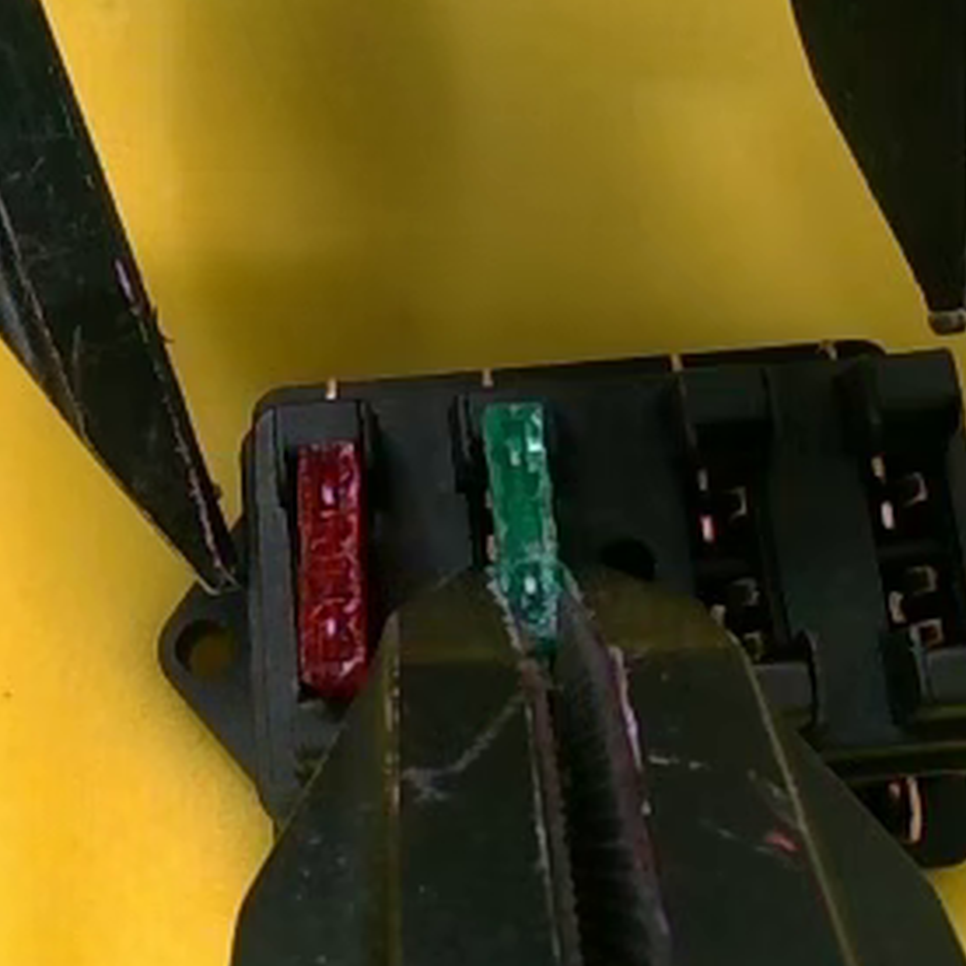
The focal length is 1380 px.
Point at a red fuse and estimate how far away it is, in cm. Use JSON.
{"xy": [327, 470], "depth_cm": 12.0}
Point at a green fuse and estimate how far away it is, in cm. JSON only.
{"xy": [530, 579], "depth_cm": 9.6}
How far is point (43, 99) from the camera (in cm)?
11.3
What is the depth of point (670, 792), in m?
0.067
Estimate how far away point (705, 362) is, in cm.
13.2
